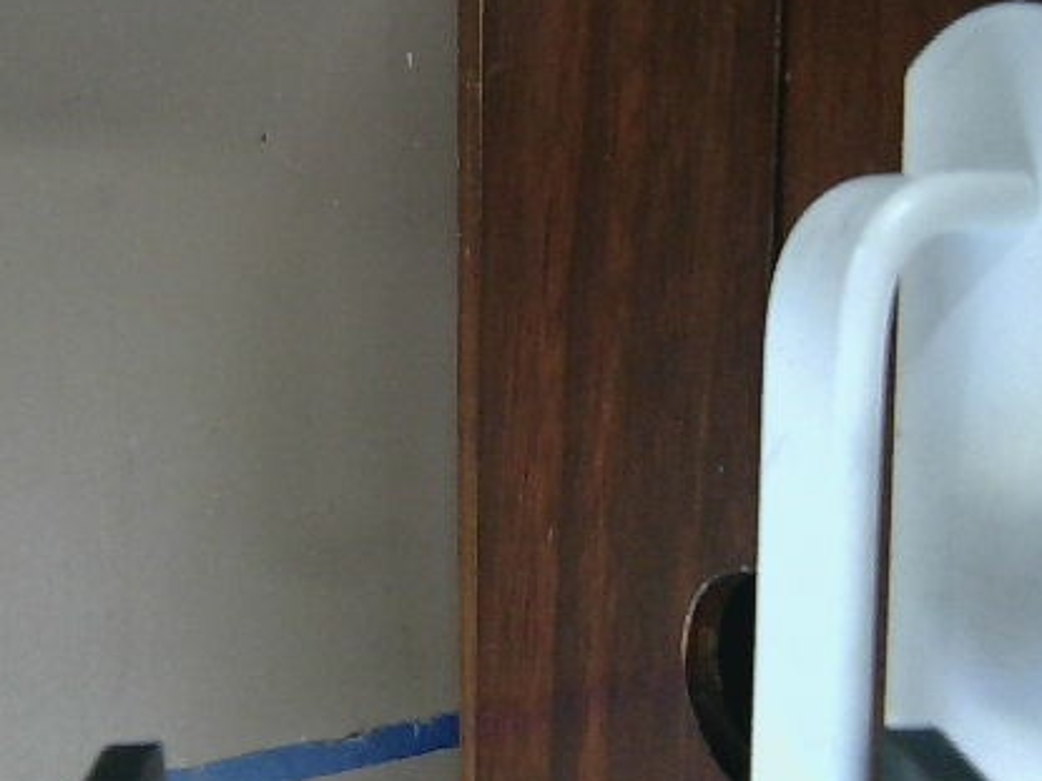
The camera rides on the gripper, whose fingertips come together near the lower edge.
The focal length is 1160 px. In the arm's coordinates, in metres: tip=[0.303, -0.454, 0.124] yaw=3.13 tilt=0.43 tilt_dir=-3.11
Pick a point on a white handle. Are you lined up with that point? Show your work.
White handle: at (988, 239)
Going straight down, the gripper lands at: (248, 545)
Error right in the image ≈ 0.052 m
Error up in the image ≈ 0.071 m
Image right, in the arm's axes = (cos(yaw), sin(yaw)) = (cos(3.13), sin(3.13)) = (-1.000, 0.012)
Image up, in the arm's axes = (-sin(yaw), cos(yaw)) = (-0.012, -1.000)
Move = error right × image right + error up × image up = 0.052 × (-1.000, 0.012) + 0.071 × (-0.012, -1.000) = (-0.053, -0.070) m
Goal = tip + move = (0.303, -0.454) + (-0.053, -0.070) = (0.250, -0.524) m
Distance to move = √((-0.053)² + (-0.070)²) = 0.088 m
Lined up (within 0.02 m)? 0.088 ≥ 0.02, so no
